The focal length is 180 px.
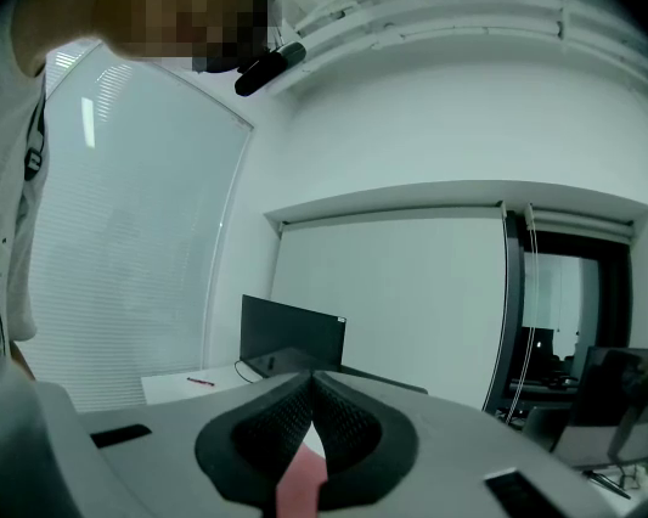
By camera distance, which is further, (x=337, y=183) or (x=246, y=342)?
(x=337, y=183)

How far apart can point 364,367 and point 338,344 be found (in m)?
0.43

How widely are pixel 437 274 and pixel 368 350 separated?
1.600 ft

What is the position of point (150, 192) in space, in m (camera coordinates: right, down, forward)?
(-0.874, -0.367, 0.694)

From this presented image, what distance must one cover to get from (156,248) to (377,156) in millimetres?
1243

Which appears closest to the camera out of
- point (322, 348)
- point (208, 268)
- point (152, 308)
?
point (322, 348)

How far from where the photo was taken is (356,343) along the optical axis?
0.88 metres

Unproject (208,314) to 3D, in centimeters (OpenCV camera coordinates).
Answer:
(-69.8, 32.5, 95.3)

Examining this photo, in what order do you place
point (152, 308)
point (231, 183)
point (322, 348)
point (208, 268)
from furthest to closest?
point (231, 183), point (208, 268), point (152, 308), point (322, 348)

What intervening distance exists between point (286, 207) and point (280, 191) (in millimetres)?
170

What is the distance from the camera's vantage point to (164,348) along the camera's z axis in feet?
2.37

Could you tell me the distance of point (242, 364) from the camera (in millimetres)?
1049

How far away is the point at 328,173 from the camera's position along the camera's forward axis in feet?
3.44

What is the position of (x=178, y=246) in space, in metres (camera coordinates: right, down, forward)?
(-0.786, -0.087, 0.829)

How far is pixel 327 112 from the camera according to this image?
1.24 m

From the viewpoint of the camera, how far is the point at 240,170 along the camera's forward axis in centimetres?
112.1

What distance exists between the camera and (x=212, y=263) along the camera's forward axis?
99.3cm

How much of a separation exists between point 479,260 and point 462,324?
28.4 cm

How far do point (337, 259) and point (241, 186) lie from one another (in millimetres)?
797

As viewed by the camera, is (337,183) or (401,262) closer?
(401,262)

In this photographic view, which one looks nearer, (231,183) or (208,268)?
(208,268)

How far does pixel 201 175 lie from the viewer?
0.92m

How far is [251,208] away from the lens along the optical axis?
119.3 cm
